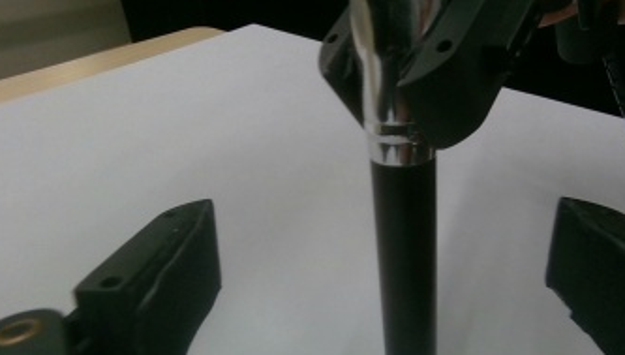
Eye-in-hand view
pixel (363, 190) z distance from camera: 28.4 cm
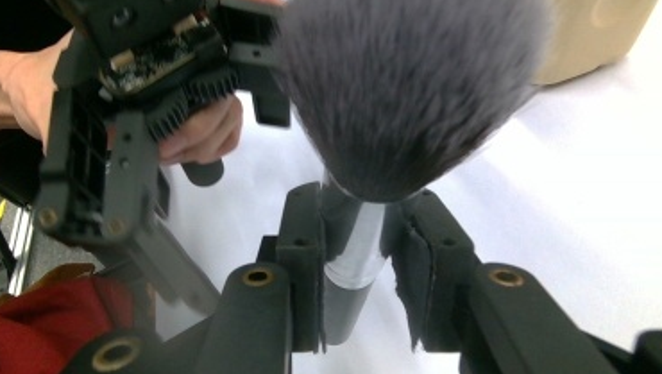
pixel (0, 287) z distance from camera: 107.2 cm
